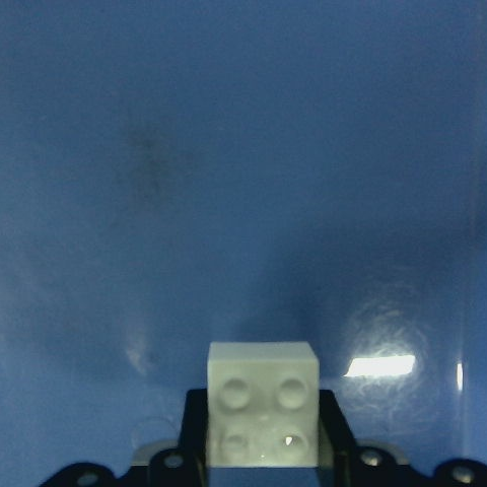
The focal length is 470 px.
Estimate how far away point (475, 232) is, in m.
0.152
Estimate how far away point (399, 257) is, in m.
0.152
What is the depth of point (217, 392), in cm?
13.7
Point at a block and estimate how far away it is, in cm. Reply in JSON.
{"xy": [262, 385], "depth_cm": 13.7}
